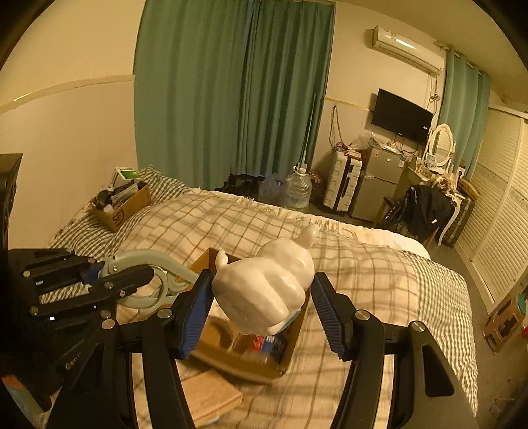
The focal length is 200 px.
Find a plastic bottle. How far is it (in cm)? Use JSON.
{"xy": [297, 183], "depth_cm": 177.6}
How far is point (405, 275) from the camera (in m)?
0.40
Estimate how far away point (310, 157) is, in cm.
227.1
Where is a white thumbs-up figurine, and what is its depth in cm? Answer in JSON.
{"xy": [261, 291], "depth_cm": 8.7}
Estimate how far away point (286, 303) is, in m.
0.09
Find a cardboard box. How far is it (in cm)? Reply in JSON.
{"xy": [140, 200], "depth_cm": 63.5}
